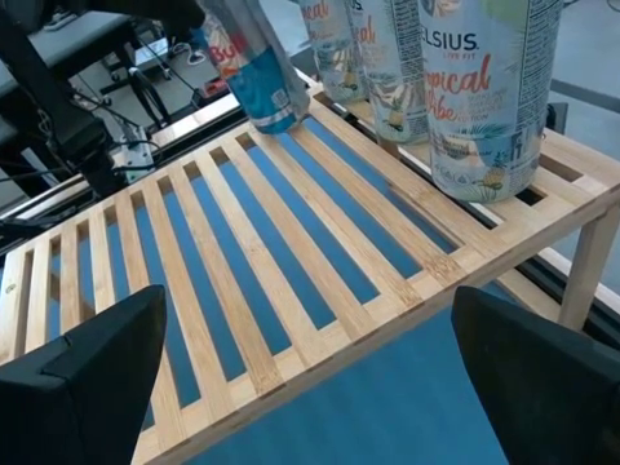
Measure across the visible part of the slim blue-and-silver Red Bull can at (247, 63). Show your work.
Real size ≈ 5.0 cm
Opposite edges: (222, 78), (281, 45)
Size in the image = √((281 − 222)² + (78 − 45)²) = 68 px
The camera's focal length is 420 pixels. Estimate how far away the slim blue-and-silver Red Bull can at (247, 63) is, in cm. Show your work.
Distance from the camera = focal length × real size ÷ size in the image = 420 × 5.0 ÷ 68 = 30.9 cm
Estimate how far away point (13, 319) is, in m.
0.307
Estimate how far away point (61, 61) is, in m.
0.979
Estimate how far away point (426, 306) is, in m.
0.212
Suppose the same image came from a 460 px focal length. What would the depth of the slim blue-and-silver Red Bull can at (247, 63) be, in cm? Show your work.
Distance from the camera = focal length × real size ÷ size in the image = 460 × 5.0 ÷ 68 = 33.8 cm
